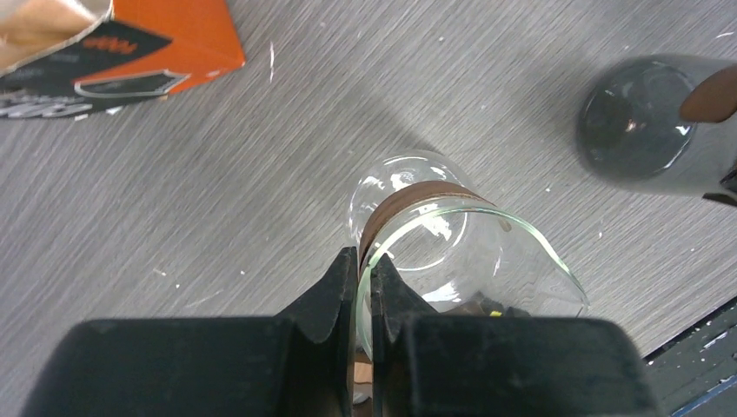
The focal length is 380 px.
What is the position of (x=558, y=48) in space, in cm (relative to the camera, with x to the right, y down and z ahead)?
(12.6, -10.8, 24.6)

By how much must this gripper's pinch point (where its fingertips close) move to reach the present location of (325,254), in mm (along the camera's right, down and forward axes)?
(-31, 16, 143)

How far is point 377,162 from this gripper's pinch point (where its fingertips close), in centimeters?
13.2

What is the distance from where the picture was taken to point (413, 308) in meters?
0.086

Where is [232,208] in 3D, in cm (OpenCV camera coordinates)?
(-10.2, -0.2, 28.3)

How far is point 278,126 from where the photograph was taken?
10.42 inches

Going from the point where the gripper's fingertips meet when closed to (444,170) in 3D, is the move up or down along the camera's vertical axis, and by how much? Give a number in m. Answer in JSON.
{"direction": "up", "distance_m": 0.046}

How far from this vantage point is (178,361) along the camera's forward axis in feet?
0.102

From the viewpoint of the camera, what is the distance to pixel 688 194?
0.269 m

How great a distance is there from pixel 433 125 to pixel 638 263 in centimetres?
19.5

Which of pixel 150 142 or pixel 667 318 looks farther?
pixel 667 318

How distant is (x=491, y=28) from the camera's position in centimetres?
24.4

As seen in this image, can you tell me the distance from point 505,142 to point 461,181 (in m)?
0.041

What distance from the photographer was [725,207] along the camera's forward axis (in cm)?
27.5

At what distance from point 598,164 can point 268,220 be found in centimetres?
24.2

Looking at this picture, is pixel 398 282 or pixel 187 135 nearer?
pixel 398 282

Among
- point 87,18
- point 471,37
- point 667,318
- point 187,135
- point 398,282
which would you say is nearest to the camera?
point 398,282

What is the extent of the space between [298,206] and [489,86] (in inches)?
6.28

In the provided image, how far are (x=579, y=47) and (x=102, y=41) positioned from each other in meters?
0.265

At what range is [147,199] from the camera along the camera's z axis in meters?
0.282

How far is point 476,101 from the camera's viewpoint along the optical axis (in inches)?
10.13

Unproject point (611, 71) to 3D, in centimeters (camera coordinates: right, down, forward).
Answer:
(16.3, -9.4, 24.9)

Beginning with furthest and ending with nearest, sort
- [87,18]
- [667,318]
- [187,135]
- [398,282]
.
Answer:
[667,318] → [187,135] → [87,18] → [398,282]

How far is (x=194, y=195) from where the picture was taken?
280mm

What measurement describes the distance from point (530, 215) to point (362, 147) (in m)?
0.135

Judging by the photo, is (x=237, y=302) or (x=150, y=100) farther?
(x=237, y=302)

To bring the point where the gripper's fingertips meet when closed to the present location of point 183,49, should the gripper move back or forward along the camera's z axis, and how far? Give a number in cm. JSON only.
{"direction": "forward", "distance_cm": 2.9}
